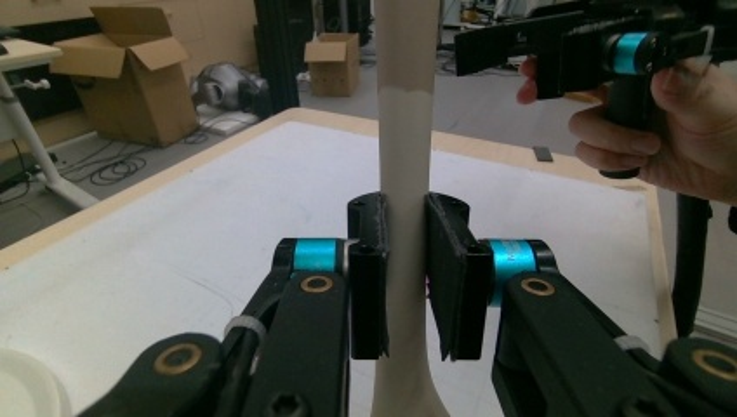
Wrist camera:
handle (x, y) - [405, 174]
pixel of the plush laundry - no plush laundry in this image
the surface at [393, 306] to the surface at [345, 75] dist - 269.7cm
